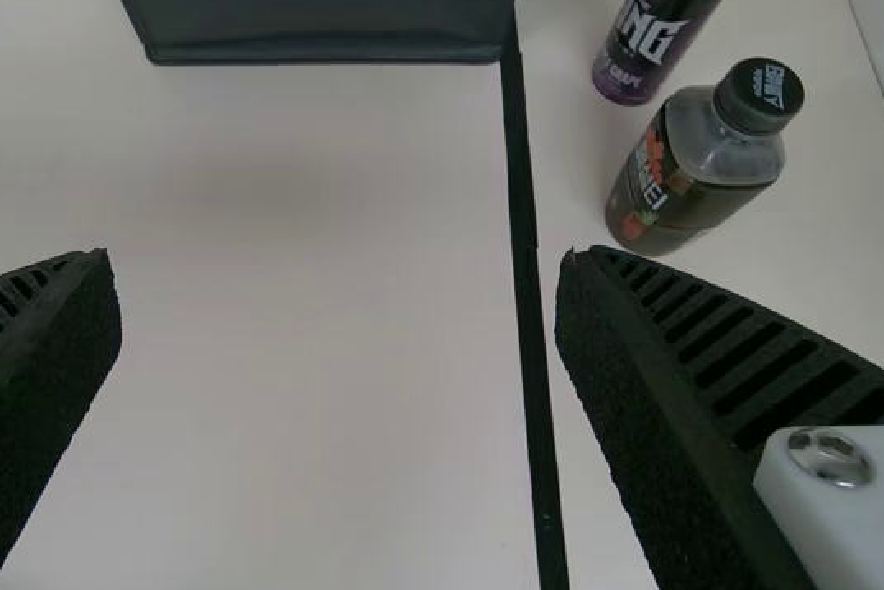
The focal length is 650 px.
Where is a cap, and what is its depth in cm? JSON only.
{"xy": [761, 94], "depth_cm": 32.9}
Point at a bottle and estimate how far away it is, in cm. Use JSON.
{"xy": [709, 152], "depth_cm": 35.5}
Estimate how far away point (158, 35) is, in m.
0.503
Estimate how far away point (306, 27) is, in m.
0.495
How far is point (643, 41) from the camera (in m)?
0.458
